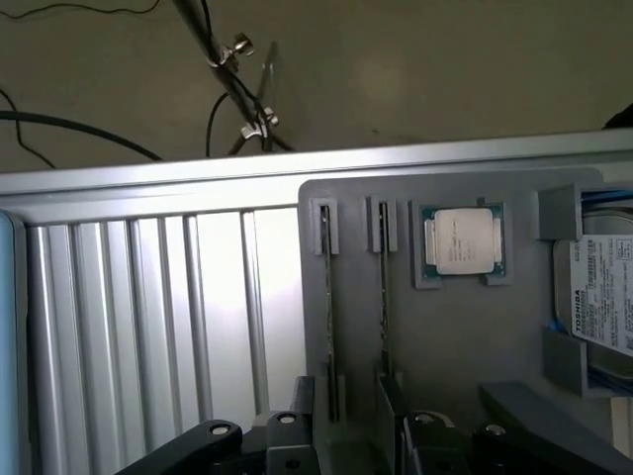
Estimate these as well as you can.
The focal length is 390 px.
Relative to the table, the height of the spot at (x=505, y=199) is 1.6 cm.
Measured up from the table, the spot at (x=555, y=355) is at 2.3 cm.
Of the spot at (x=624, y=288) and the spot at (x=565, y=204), the spot at (x=565, y=204) is lower.
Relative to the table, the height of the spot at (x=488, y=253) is 2.2 cm.
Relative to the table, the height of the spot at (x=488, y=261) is 2.2 cm.
